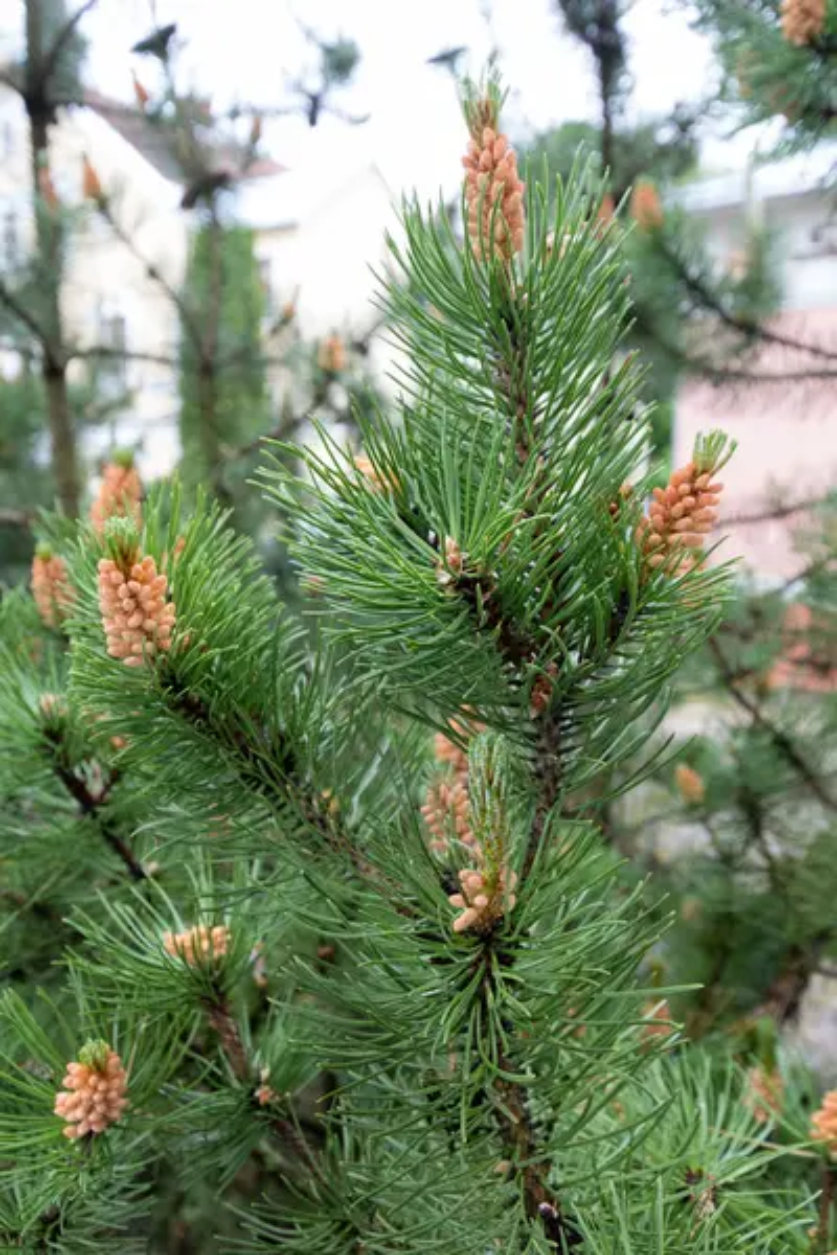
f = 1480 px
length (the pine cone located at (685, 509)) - 4.6 cm.
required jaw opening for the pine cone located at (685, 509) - 2.1 cm.
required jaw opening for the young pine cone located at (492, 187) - 1.9 cm.
